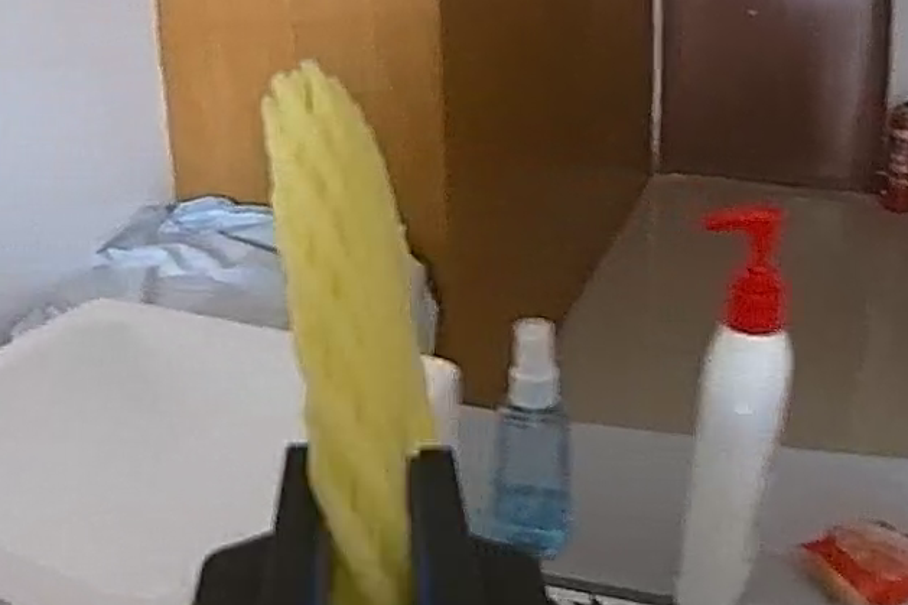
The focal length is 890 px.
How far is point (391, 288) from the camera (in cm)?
11.1
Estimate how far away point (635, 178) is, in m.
3.363
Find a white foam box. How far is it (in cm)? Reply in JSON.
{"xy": [16, 521], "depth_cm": 33.2}
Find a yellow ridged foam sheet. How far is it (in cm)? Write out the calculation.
Pixel: (345, 267)
Opposite edges: (308, 444), (431, 433)
Apparent span = √((431 − 308)² + (444 − 433)²) = 123 px
Real span ≈ 1.5 cm
Depth = focal length × real span ÷ apparent span = 890 × 1.5 ÷ 123 = 10.9 cm
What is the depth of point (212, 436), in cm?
36.2
